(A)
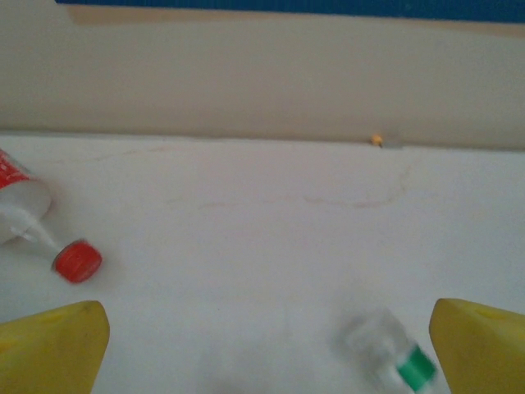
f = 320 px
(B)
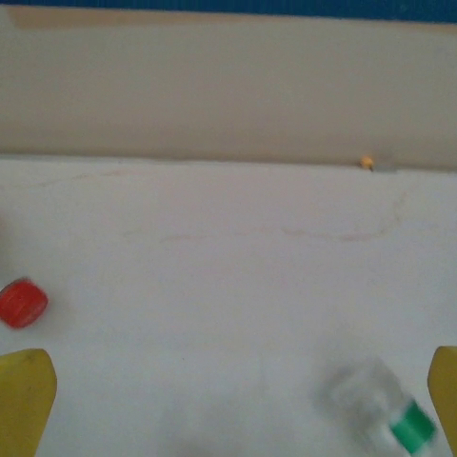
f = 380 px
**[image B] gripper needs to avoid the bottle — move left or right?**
Left.

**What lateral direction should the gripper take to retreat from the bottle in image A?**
Left.

